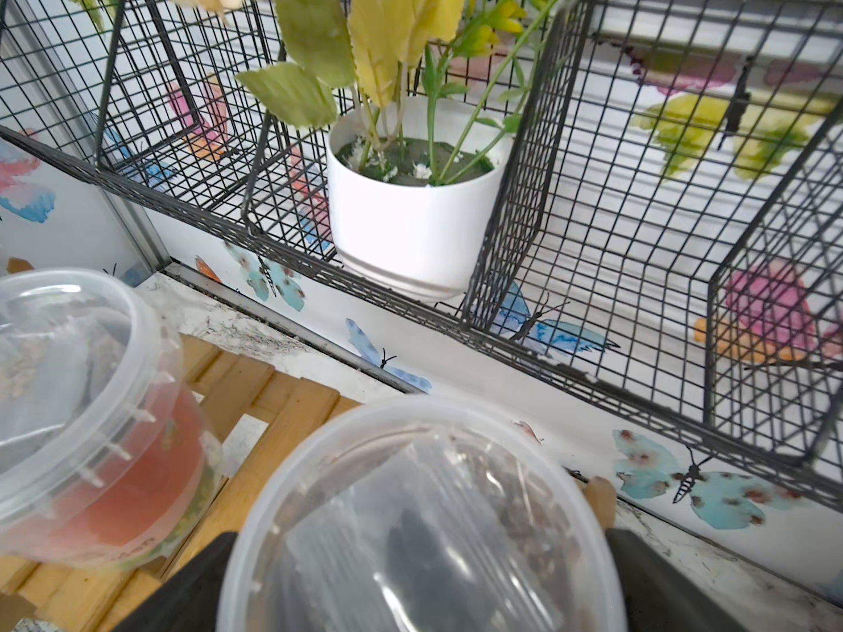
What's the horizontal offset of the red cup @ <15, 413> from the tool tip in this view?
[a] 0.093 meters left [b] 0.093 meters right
[a]
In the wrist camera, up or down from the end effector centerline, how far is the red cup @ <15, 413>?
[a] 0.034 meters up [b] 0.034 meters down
[a]
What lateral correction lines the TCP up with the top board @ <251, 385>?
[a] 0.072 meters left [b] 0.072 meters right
[a]
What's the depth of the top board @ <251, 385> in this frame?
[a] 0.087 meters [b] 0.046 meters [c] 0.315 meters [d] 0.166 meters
[d]
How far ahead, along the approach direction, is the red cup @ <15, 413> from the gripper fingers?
0.008 meters
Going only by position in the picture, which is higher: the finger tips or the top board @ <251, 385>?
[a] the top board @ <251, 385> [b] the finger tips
[a]
